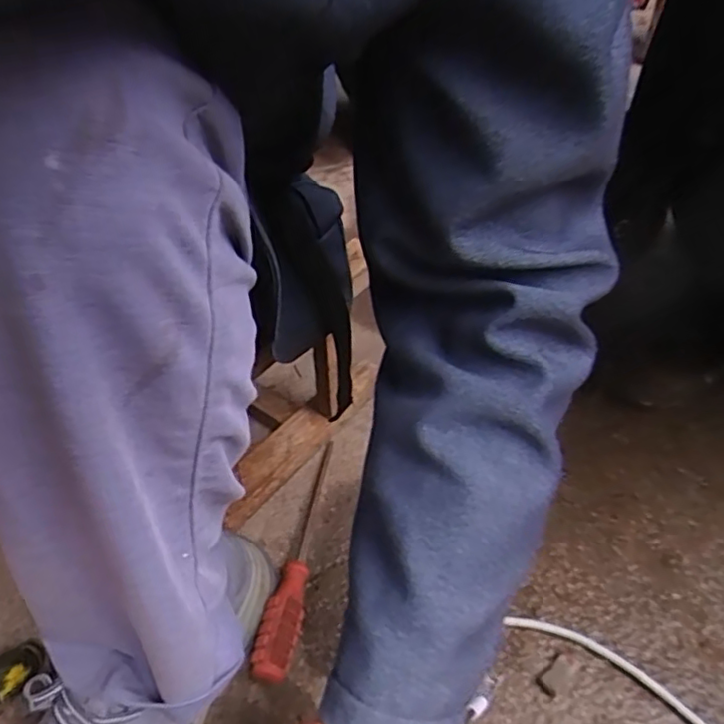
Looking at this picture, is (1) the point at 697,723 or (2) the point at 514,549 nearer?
(2) the point at 514,549

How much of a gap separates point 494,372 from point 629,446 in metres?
0.422

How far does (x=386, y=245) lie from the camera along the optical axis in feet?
0.950

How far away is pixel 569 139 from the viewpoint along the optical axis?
229 mm

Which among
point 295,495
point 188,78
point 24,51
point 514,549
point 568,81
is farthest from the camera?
point 295,495

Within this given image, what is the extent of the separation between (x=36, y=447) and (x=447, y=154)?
0.179 meters

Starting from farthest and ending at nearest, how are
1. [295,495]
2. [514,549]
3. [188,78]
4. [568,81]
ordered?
[295,495] → [514,549] → [568,81] → [188,78]

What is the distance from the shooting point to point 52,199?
0.510ft

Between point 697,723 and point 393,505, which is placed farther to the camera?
point 697,723

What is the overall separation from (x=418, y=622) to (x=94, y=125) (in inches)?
9.04

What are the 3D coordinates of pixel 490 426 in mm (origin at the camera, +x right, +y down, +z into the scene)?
(59, 30, 282)

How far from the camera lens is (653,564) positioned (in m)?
0.538

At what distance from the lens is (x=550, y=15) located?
0.199 m

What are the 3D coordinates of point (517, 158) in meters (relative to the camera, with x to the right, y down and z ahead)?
(0.057, -0.076, 0.231)

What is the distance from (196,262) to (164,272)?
1.6 centimetres

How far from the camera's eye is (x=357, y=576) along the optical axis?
0.977 feet

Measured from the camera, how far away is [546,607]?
0.502 metres

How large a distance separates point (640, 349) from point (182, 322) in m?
0.650

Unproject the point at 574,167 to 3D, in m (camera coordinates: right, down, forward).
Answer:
(0.081, -0.075, 0.239)

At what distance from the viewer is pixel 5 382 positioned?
178 mm

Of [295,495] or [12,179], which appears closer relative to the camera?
[12,179]

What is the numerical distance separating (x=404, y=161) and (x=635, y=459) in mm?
486

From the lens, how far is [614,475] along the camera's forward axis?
24.06 inches
